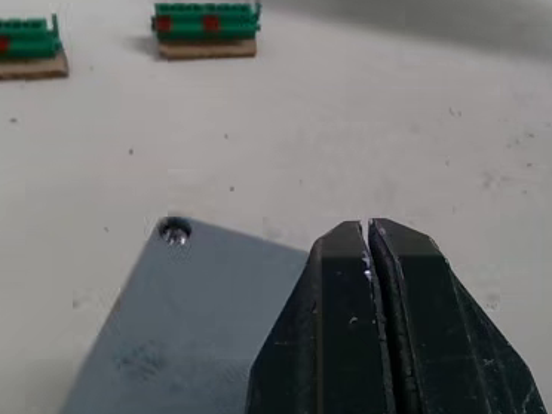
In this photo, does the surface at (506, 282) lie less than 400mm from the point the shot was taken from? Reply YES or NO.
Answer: YES.
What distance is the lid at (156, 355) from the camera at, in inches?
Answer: The depth is 4.6in.
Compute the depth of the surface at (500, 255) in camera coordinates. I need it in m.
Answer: Approximately 0.215m.
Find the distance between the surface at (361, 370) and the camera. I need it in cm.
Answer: It's 6.1cm away.
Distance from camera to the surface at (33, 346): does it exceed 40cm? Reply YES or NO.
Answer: NO.
